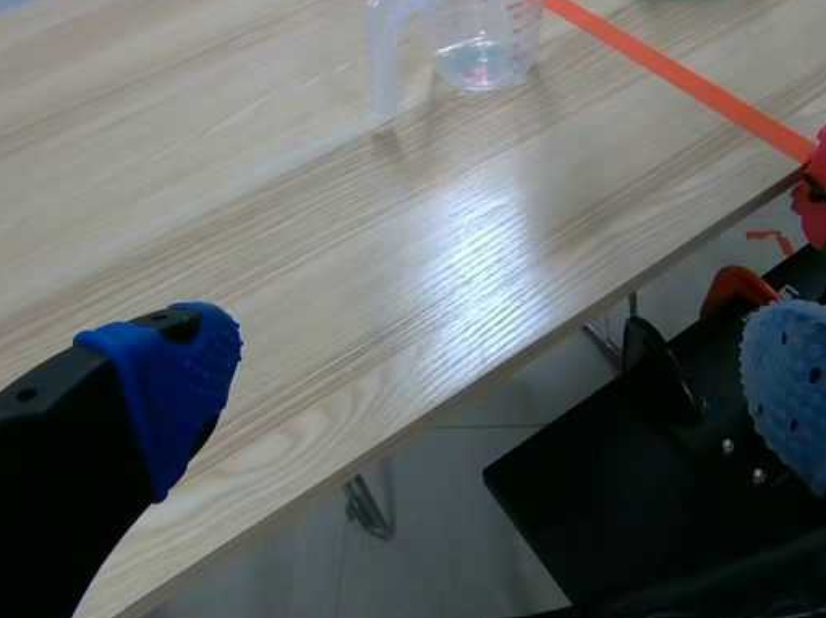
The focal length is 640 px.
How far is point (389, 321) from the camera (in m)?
0.342
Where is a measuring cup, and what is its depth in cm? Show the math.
Position in the image: (494, 8)
Opposite edges: (368, 19), (540, 13)
Span in the image = √((540 - 368)² + (19 - 13)²) = 172 px
Actual span ≈ 11.1 cm
Depth = focal length × actual span / span in the image = 640 × 11.1 / 172 = 41.3 cm
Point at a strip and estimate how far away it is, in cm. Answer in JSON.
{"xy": [789, 143], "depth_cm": 38.7}
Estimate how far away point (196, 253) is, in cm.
38.5
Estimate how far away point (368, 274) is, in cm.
36.2
